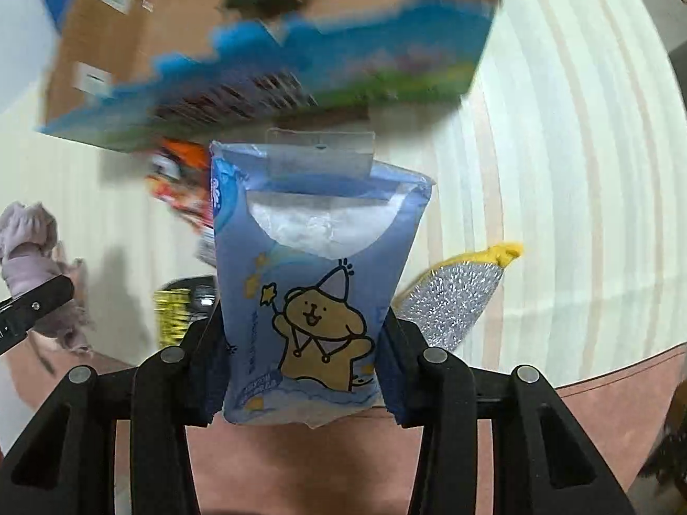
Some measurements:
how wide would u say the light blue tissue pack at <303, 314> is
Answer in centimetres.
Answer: Looks like 4.7 centimetres.
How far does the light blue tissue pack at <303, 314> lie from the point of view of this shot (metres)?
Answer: Depth: 0.084 metres.
